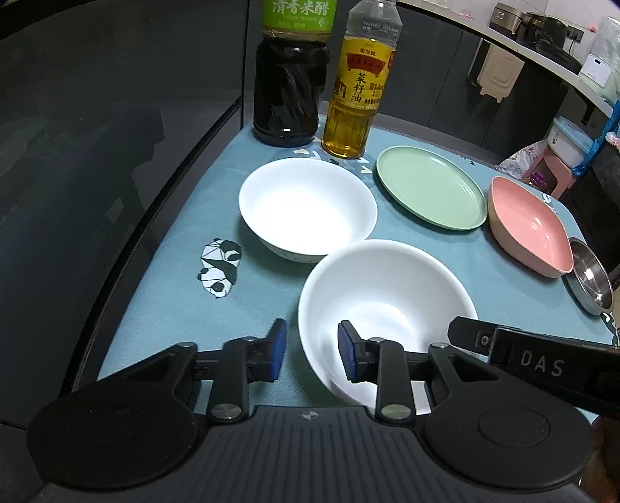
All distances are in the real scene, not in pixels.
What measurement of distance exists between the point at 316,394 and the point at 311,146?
280mm

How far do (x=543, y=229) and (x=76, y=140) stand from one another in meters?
0.573

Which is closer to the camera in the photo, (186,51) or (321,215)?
(321,215)

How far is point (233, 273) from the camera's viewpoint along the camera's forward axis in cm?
22.0

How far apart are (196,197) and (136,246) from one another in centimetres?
16.2

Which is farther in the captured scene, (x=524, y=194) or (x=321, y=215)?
(x=524, y=194)

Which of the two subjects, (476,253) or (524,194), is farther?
(524,194)

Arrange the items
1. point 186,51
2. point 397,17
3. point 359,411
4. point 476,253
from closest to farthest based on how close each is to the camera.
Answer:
point 359,411 → point 397,17 → point 476,253 → point 186,51

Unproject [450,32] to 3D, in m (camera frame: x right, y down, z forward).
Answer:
(0.659, -1.066, 0.928)

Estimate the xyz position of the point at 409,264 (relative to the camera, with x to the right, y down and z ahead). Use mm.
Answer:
(70, 3, 195)

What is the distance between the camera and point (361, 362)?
0.335 ft

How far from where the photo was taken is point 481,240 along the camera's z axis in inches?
11.25

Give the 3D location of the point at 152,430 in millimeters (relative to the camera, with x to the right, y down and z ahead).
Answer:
(-34, 37, 48)

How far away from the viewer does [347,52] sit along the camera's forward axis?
235 millimetres

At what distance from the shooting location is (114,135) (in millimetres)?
250

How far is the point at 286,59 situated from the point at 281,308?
244mm

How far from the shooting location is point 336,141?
0.320 meters

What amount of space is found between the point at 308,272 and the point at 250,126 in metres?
0.236

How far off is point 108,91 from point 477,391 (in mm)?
362

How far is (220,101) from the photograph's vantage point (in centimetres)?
51.4

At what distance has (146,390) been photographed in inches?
2.41

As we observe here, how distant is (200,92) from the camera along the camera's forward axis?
41.8cm

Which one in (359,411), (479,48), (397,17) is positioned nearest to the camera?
(359,411)
